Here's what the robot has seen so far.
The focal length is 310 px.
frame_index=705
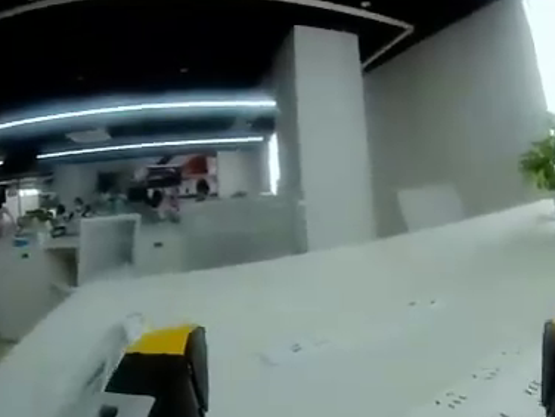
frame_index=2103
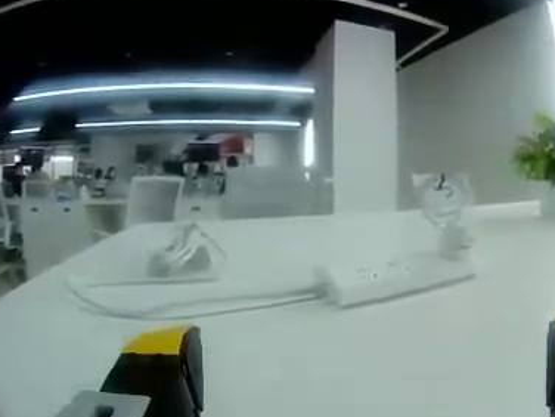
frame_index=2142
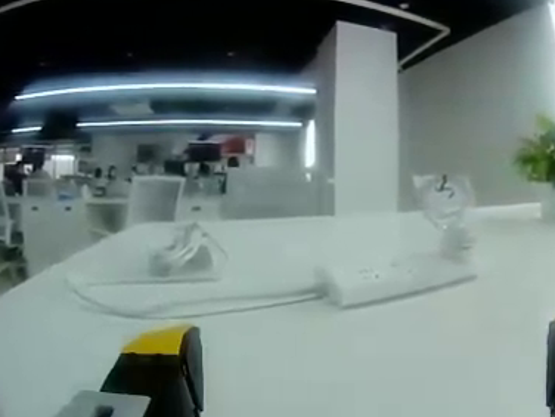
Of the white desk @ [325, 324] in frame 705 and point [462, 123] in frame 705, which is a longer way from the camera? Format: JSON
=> {"answer": "point [462, 123] in frame 705"}
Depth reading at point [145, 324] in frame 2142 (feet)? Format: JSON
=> {"answer_ft": 0.9}
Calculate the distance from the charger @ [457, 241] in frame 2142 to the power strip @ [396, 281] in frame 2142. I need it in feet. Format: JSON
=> {"answer_ft": 0.3}
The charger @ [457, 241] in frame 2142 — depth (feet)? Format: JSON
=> {"answer_ft": 1.1}
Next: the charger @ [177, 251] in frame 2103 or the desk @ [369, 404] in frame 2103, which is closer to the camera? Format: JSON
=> {"answer": "desk"}
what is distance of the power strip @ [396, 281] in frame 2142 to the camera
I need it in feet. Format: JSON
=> {"answer_ft": 1.0}
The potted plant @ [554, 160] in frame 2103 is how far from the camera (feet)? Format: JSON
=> {"answer_ft": 2.2}
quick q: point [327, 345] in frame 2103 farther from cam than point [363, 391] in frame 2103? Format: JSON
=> {"answer": true}
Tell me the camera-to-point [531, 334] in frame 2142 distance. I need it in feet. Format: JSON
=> {"answer_ft": 0.6}
